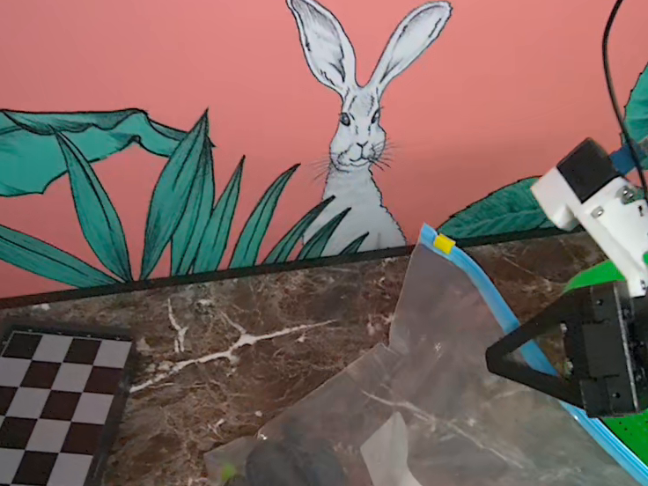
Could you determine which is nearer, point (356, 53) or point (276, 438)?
point (276, 438)

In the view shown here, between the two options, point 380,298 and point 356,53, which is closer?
point 356,53

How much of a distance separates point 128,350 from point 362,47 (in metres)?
0.359

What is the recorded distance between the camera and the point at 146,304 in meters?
0.657

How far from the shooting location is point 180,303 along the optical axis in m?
0.660

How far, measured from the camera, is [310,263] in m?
0.721

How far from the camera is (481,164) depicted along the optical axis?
28.97 inches

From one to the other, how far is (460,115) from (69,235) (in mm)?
448

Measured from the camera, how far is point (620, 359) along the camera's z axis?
0.294 m

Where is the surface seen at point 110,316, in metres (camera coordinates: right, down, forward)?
(-0.224, 0.075, 0.641)

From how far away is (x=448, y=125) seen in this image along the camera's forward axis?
689 mm

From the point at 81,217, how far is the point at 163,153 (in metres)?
0.111

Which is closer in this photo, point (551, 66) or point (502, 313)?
point (502, 313)

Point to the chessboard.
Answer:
(8,468)

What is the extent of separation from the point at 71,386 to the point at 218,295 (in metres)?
0.183

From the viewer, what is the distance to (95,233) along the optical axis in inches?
25.88

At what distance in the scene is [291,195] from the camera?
69.4 cm

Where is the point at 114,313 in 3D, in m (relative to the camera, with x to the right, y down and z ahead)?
(-0.221, 0.072, 0.644)
